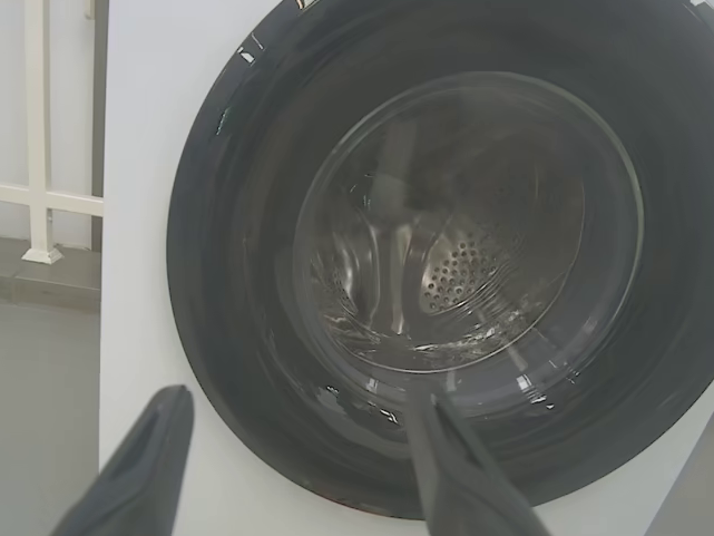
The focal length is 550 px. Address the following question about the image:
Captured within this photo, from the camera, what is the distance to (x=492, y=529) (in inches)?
2.76

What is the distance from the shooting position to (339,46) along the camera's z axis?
0.393 meters

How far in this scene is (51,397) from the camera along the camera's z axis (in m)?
0.925

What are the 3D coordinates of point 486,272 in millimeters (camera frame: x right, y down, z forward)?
(121, 6, 531)

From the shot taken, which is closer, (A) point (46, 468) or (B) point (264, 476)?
(B) point (264, 476)

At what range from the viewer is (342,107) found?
1.383 ft

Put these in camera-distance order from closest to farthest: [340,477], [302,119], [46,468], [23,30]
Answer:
[302,119], [340,477], [46,468], [23,30]

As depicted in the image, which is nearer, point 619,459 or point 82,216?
point 619,459

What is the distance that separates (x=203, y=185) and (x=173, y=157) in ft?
0.124

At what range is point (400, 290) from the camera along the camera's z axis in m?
0.524

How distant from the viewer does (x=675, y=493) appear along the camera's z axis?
3.461 feet

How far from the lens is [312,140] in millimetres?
426

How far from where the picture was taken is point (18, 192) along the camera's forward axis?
126.1 centimetres

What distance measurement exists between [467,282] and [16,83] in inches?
46.59

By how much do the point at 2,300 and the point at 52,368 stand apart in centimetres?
35.1

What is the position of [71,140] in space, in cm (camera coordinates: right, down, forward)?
(-66.5, -29.7, 127.6)

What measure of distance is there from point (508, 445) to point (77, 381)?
827 mm

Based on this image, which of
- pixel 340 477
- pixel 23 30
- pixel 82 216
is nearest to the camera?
pixel 340 477

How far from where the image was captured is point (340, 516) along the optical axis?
1.778ft

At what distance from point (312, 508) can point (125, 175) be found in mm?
361

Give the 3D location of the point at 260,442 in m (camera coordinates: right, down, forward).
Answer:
(-0.085, 0.155, 0.469)

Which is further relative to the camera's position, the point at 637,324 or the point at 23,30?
the point at 23,30
